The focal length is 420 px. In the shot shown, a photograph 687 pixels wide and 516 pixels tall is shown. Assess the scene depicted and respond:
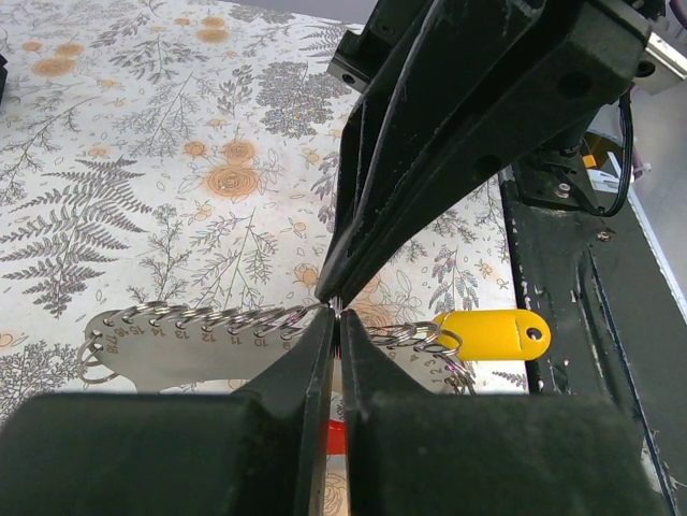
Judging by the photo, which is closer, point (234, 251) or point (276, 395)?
point (276, 395)

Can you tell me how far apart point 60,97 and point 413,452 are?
497mm

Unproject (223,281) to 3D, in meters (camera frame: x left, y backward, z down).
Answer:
(0.084, -0.285, 0.012)

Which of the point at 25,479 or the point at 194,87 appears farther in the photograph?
the point at 194,87

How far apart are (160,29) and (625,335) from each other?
0.59m

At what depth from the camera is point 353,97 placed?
18.05 inches

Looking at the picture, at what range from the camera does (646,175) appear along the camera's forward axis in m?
0.41

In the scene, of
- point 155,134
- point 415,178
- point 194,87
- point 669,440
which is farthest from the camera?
point 194,87

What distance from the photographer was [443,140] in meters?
0.12

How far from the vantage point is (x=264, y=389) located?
78 mm

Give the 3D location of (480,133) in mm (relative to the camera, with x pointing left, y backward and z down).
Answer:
(-36, -112, -35)

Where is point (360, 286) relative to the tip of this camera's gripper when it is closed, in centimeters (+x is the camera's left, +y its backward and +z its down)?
(-0.9, -1.0, -1.0)

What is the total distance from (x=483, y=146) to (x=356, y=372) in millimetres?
71

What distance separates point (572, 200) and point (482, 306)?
0.16m

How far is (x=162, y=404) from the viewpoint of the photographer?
0.03 metres

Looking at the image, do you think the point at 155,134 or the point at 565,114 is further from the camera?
the point at 155,134

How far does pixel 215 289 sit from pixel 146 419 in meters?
0.26

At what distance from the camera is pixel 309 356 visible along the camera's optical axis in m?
0.10

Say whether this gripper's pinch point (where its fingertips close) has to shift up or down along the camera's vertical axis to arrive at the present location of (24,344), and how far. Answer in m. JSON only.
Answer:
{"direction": "down", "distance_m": 0.029}

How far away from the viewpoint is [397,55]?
13.1 cm

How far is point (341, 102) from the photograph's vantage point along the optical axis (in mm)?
448

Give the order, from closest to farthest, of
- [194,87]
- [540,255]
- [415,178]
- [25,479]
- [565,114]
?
[25,479] → [565,114] → [415,178] → [540,255] → [194,87]

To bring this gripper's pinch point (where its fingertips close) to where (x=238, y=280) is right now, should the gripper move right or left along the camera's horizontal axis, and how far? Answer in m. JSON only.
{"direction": "left", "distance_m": 0.070}

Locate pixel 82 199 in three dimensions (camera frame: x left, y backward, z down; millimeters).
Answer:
(204, -319, -49)

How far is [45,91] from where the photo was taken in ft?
1.32

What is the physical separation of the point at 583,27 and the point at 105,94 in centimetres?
45.1

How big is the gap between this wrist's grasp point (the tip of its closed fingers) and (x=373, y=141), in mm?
66
